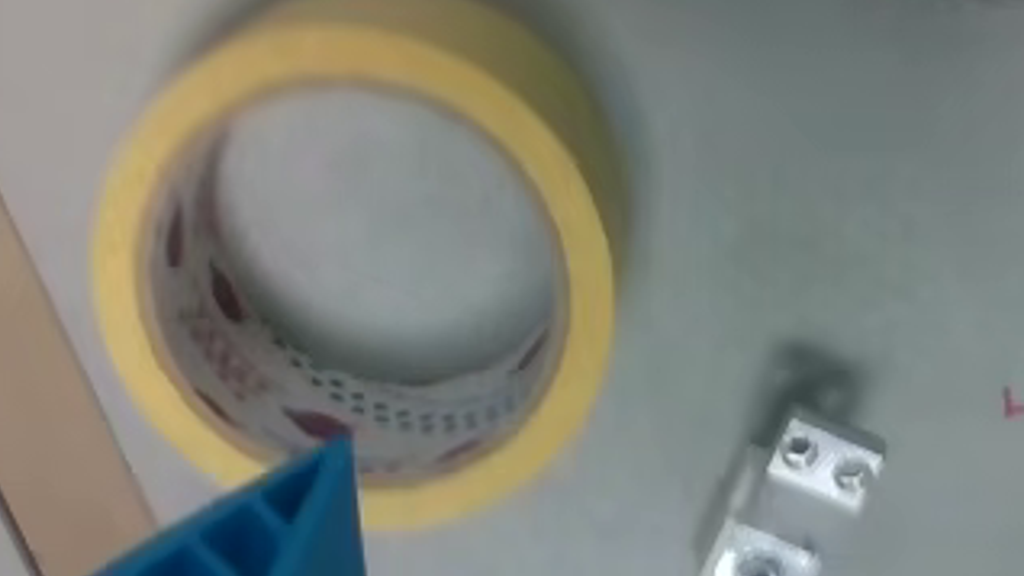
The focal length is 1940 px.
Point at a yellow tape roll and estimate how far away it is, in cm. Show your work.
Location: (227, 384)
Opposite edges: (114, 169), (613, 321)
Span in the image = √((613 − 114)² + (321 − 169)²) = 522 px
Actual span ≈ 9.6 cm
Depth = focal length × actual span ÷ span in the image = 1940 × 9.6 ÷ 522 = 35.7 cm
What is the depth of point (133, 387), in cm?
37.6
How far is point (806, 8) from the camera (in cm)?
39.7
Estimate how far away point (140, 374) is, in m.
0.374
